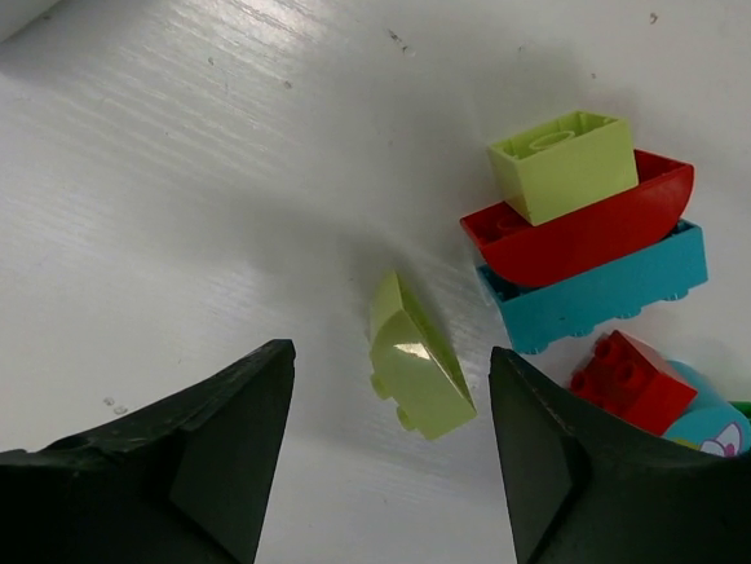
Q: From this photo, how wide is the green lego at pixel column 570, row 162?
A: 4 cm.
